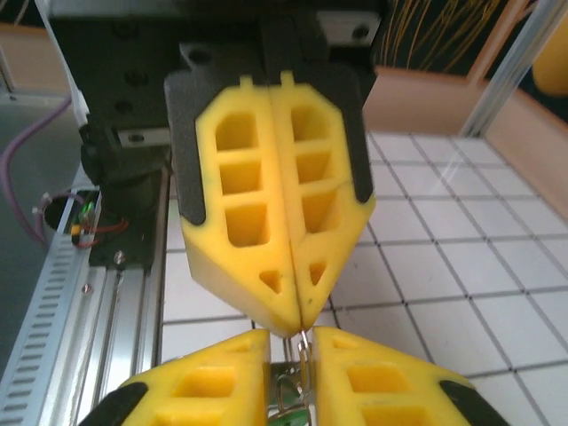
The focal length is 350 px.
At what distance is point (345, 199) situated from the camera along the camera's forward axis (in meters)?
0.092

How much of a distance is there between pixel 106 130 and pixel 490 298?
523mm

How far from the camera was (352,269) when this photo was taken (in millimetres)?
478

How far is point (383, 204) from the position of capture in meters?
0.586

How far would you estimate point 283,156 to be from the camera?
0.089 metres

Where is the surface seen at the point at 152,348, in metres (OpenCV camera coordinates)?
(-0.133, 0.133, 0.352)

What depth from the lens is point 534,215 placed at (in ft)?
2.108

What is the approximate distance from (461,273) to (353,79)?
490 mm

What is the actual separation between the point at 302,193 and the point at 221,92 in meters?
0.033

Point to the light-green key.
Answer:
(286,404)

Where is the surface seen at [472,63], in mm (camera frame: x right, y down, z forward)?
(414, -336, 760)

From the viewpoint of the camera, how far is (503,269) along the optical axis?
0.529 m

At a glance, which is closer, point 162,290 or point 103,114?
point 103,114

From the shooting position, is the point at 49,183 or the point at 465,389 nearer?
the point at 465,389

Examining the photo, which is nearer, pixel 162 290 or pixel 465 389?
pixel 465 389

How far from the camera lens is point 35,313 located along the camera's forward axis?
36.1 cm

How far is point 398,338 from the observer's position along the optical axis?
416 millimetres

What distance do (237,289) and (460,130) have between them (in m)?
0.953
